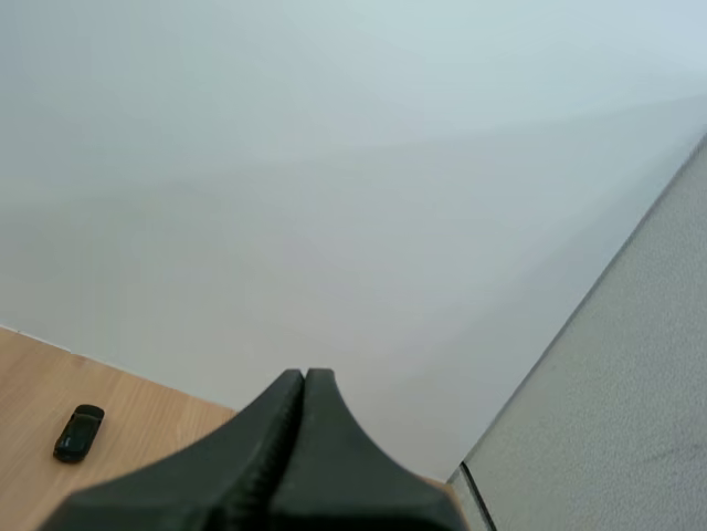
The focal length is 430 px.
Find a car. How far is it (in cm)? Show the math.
Position in the image: (77, 433)
Endpoints: (64, 462), (93, 404)
Size in the image = √((93 − 64)² + (462 − 404)²) = 65 px
Physical size ≈ 6.0 cm
Depth = focal length × physical size / size in the image = 430 × 6.0 / 65 = 39.7 cm
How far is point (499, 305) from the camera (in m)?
0.547
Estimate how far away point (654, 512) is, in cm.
40.0
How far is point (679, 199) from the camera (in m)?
0.485
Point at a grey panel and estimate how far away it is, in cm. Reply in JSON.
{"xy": [619, 420], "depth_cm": 45.9}
